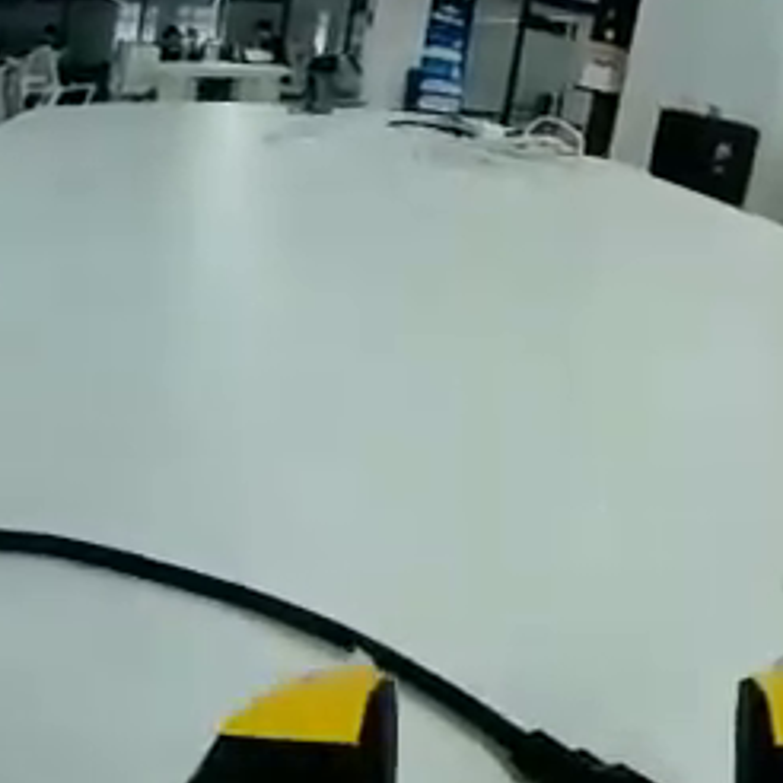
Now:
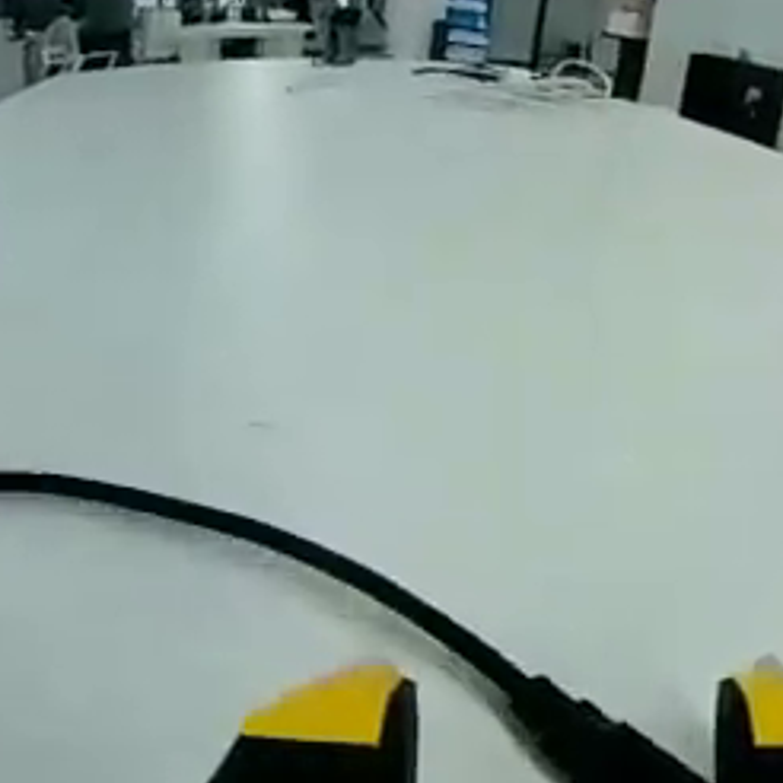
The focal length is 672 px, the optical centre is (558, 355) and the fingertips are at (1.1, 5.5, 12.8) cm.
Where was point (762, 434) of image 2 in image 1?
[730, 496]
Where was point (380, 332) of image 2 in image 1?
[363, 393]
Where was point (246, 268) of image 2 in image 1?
[231, 323]
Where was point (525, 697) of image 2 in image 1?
[523, 750]
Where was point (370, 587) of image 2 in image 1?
[357, 645]
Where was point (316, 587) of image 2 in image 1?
[301, 639]
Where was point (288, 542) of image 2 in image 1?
[270, 605]
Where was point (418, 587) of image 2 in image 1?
[406, 644]
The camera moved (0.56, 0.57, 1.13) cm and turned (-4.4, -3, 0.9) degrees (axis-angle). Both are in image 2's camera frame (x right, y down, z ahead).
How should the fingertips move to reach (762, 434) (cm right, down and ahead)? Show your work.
Same point in image 1: (730, 496)
Lens distortion: small
Corrected for the turn = (730, 496) rotated by (4.4, 3, -0.9) degrees = (767, 442)
Disparity in y = 442 - 434 = 8 px, too small to triangulate
Estimated depth ≈ 23.2 cm
Right of the camera ≈ 7.3 cm
Down from the camera ≈ 2.8 cm
From the fingertips = (right, down, depth) - fingertips = (7.3, 2.8, 23.2) - (1.1, 5.5, 12.8) = (6.2, -2.7, 10.4) cm
If I closed now, would that point be between the fingertips? no
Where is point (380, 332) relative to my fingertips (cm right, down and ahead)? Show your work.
Same point in image 1: (363, 393)
Lens distortion: small
Corrected for the turn = (363, 393) rotated by (4.4, 3, -0.9) degrees = (401, 344)
Disparity in x = 401 - 380 = 21 px
Pixels from centre = 401 - 558 = -157 px
Depth = (focal length × move right - pixels from centre × move ahead) / disparity = (672 × 0.56 - (-157) × 1.13) / 21 = (376.32 - (-177.41)) / 21 = 553.73 / 21 = 26.4 cm
Right of the camera = (x - centre x) × depth / focal length = (380 - 558) × 26.4 / 672 = -7.0 cm
Down from the camera = (y - centre y) × depth / focal length = (332 - 355) × 26.4 / 672 = -0.9 cm
From the fingertips = (right, down, depth) - fingertips = (-7.0, -0.9, 26.4) - (1.1, 5.5, 12.8) = (-8.1, -6.4, 13.6) cm
If I closed now, would that point be between the fingertips? no
